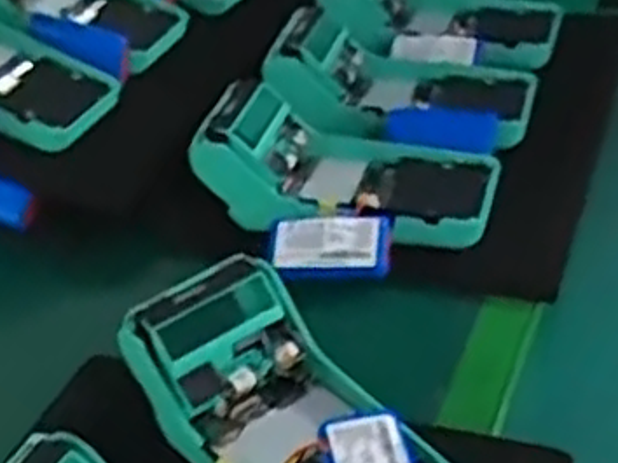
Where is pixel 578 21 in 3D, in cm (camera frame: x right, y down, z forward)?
(20.9, -16.2, 82.0)

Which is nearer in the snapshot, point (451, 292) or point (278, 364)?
point (278, 364)

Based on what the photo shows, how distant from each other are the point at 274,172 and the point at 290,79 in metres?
0.093

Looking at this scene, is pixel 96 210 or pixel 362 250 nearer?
pixel 362 250

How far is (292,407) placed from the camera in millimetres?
479

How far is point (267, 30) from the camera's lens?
836 mm

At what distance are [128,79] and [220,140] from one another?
13.8 centimetres

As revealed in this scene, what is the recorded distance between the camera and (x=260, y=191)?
1.958 ft

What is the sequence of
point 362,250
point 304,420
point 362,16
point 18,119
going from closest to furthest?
point 304,420 < point 362,250 < point 18,119 < point 362,16

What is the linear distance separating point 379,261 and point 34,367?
0.768 ft

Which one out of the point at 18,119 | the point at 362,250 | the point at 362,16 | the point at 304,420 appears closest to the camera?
the point at 304,420

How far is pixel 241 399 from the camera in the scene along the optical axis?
0.487 m

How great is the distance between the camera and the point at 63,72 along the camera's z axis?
2.279 feet

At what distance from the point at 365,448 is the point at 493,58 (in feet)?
1.278

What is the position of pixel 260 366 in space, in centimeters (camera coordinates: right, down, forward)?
(-2.2, 6.2, 47.8)

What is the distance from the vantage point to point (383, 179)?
0.628 meters

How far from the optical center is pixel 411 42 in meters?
0.755

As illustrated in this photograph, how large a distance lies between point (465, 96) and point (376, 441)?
357 mm

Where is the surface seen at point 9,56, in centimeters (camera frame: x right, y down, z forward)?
(-19.6, -11.4, 68.7)

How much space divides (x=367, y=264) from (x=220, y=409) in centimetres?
12.8

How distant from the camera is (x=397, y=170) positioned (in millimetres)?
644

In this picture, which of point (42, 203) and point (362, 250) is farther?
point (42, 203)

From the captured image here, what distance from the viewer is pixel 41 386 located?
0.642 m
